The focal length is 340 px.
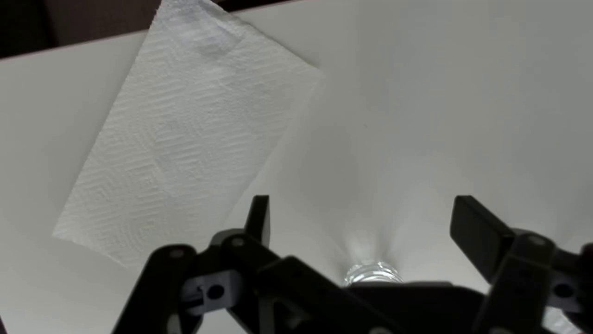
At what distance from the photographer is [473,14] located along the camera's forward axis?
29.7cm

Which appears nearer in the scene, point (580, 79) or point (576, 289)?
point (576, 289)

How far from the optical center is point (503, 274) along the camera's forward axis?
91 mm

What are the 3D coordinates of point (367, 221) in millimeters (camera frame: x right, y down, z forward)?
(71, 55, 348)

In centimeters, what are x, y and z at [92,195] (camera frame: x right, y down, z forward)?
(-21.3, 2.8, 35.4)

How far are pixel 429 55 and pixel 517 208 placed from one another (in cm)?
17.7

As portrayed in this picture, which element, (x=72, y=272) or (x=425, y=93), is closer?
(x=425, y=93)

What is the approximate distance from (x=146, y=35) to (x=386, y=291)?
319 mm

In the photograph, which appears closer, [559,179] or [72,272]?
[559,179]

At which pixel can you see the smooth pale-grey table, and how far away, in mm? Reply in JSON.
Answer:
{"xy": [440, 116], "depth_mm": 319}

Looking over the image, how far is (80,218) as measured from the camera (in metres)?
0.361

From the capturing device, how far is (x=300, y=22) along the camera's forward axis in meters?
0.305

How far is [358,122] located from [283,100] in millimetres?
74

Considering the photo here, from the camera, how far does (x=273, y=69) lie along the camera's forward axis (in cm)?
31.5

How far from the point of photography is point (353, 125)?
0.325m

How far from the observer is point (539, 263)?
0.097 meters

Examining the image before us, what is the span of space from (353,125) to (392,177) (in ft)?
0.212

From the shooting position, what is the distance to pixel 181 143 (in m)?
0.336
